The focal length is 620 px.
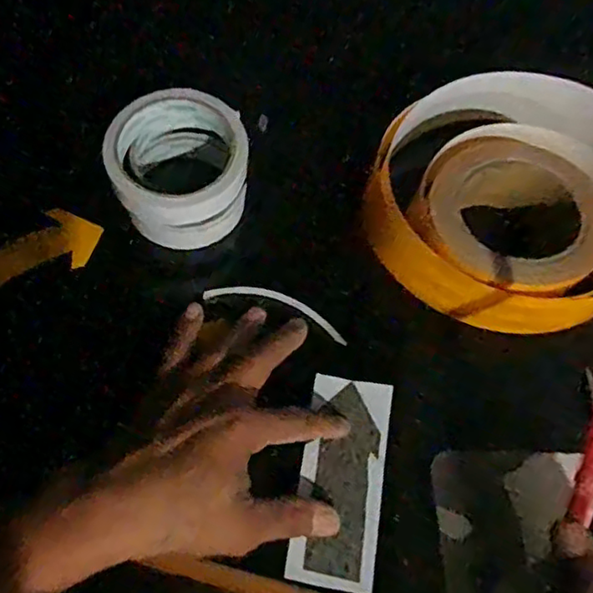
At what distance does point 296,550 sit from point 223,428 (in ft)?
0.30

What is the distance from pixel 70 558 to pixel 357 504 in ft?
0.57

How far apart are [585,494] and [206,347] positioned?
0.22 metres

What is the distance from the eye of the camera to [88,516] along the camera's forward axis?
0.30 meters

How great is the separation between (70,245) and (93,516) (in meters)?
0.20

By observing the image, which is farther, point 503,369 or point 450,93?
point 450,93

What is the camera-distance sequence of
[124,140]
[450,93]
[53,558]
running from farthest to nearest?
[450,93]
[124,140]
[53,558]

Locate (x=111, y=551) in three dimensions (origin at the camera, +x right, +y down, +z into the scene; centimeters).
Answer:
(-9.5, 13.0, 29.9)

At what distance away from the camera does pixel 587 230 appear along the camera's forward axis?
43.4 cm

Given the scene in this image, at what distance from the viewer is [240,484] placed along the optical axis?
1.102 feet

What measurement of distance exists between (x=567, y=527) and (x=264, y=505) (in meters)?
0.15

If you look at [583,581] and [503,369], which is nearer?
[583,581]

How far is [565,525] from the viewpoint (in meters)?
0.33

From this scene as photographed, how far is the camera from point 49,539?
29.2cm

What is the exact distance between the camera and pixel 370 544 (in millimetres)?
374

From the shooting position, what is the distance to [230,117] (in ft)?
1.38

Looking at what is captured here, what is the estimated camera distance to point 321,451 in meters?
0.40

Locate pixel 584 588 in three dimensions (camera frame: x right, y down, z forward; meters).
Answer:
(0.129, 0.135, 0.307)

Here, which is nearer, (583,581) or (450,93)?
(583,581)

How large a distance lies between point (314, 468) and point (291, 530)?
4.6 cm

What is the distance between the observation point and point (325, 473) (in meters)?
0.39

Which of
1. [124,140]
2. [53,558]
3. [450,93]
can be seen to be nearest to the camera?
[53,558]

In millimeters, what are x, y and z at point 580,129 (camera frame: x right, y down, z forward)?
(190, -115, 466)
